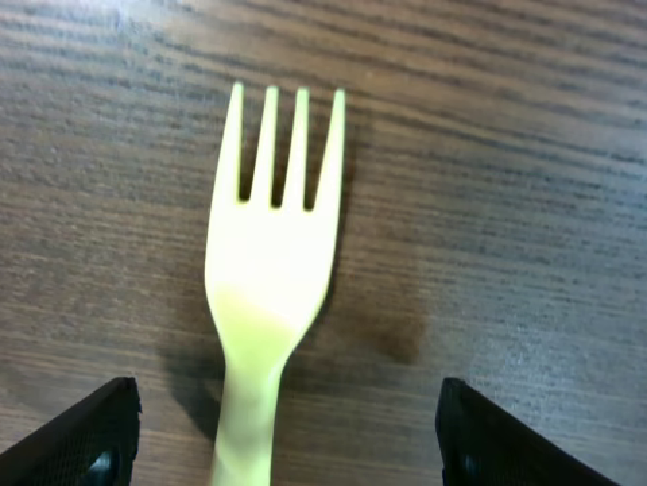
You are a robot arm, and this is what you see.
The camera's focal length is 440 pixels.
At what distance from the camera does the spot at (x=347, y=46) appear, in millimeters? about 79 millimeters
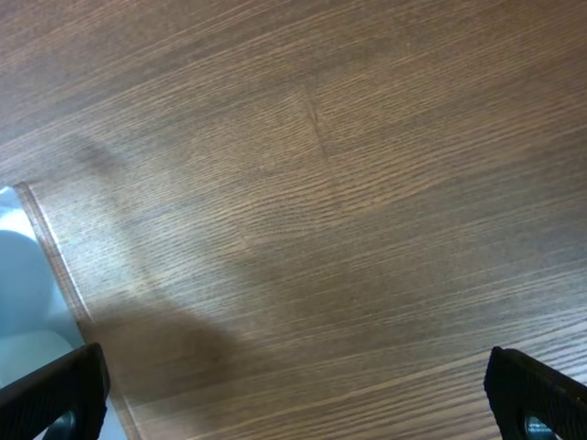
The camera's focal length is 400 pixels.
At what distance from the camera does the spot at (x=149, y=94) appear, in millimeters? about 306 millimeters
